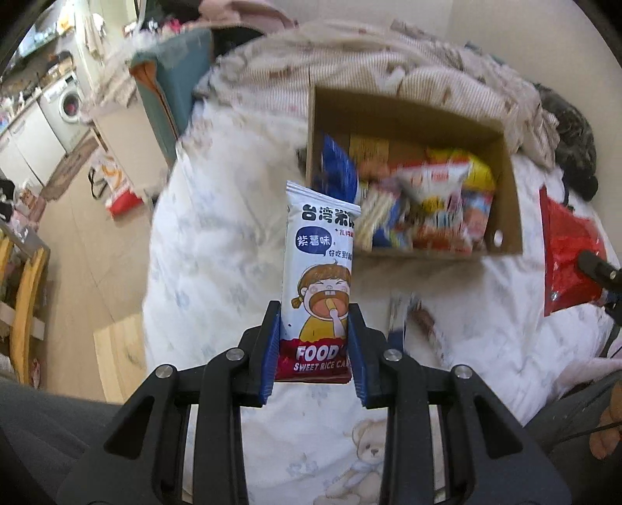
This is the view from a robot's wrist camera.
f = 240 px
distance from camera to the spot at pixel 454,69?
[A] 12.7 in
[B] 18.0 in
B
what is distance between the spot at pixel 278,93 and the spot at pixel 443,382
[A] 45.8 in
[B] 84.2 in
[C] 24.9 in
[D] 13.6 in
C
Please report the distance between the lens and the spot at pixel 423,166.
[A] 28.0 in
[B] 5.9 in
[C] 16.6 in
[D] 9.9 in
D
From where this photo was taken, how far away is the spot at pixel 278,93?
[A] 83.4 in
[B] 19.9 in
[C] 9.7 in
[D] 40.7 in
B
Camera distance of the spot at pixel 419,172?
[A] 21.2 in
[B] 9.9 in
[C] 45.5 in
B
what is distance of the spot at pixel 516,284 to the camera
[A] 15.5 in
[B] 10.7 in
B
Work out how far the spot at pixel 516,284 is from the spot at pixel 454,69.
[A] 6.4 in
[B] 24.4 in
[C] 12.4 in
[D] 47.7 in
B
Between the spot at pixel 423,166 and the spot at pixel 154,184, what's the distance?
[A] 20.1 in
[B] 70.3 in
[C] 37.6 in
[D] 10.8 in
C
